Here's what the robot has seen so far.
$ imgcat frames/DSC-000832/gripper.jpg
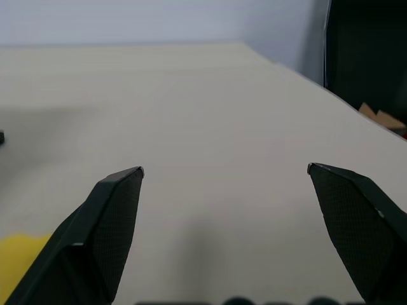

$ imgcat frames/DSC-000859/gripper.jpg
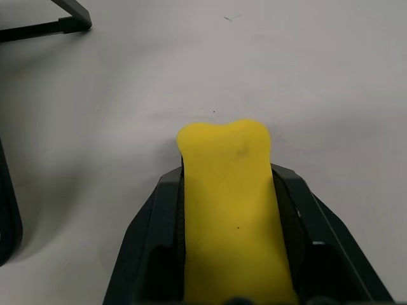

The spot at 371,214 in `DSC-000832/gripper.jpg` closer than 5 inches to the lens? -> yes
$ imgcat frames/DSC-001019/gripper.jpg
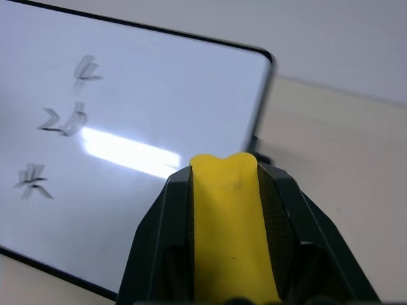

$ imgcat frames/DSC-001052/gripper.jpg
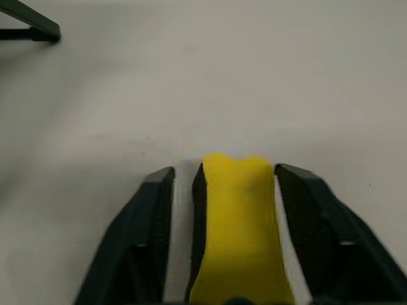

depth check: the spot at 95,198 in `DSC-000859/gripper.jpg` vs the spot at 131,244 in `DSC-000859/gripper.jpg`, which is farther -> The spot at 95,198 in `DSC-000859/gripper.jpg` is farther.
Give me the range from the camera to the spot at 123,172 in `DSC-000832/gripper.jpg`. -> It's 3.7 inches away.
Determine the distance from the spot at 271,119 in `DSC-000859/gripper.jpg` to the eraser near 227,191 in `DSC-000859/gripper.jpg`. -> 2.0 inches
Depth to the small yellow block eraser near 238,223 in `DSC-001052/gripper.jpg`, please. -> It's 3.6 inches away.
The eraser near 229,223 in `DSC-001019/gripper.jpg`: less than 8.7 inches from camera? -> yes
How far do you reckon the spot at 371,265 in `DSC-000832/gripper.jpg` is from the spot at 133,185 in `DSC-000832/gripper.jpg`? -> Around 3.0 inches, point to point.
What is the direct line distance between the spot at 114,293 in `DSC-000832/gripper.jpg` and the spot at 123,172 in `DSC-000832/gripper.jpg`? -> About 1.6 inches, straight-line.
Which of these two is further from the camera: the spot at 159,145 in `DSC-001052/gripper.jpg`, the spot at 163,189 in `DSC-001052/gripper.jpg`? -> That's the spot at 159,145 in `DSC-001052/gripper.jpg`.
